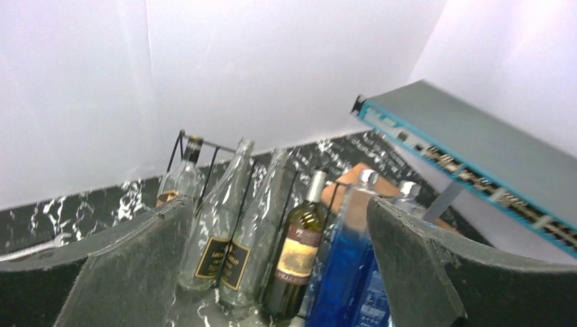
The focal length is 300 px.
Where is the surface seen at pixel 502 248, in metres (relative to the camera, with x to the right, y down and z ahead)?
(0.602, 0.224, 0.797)

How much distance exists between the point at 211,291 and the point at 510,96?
0.830 m

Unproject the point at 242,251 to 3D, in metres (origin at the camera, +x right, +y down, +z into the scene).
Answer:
(-0.074, 0.155, 0.534)

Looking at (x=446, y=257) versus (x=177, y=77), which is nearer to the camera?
(x=446, y=257)

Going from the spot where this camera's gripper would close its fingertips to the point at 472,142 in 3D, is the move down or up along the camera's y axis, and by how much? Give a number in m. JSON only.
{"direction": "up", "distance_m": 0.064}

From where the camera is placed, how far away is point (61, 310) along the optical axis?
6.3 cm

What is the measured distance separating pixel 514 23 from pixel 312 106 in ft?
1.698

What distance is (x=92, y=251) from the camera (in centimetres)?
7.8

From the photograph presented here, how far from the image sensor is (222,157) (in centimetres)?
84.4

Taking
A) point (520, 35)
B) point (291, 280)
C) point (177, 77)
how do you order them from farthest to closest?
point (520, 35), point (177, 77), point (291, 280)

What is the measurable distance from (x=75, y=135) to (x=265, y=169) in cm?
46.4

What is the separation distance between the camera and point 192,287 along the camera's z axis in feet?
1.778

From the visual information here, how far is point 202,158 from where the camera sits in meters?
0.811

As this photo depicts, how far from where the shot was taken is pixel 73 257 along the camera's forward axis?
0.071 meters

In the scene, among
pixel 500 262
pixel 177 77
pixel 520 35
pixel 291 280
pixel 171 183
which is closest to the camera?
pixel 500 262

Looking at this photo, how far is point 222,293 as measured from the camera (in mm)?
544

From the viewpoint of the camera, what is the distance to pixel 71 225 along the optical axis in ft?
2.092

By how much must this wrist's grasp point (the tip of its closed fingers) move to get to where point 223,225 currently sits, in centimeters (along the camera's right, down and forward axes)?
(-10.8, 9.1, 39.5)

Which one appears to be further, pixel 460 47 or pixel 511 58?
pixel 460 47

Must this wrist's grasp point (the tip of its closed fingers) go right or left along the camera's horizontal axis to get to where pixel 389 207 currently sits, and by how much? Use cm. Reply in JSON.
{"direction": "right", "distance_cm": 4.7}

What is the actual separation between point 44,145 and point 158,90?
10.00 inches

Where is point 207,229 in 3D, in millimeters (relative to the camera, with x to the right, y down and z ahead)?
(-139, 115, 539)

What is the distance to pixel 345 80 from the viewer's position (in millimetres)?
864

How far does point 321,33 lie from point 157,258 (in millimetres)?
721

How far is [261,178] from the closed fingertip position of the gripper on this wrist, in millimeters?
689

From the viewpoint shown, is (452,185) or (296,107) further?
(296,107)

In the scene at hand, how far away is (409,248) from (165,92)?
0.647 meters
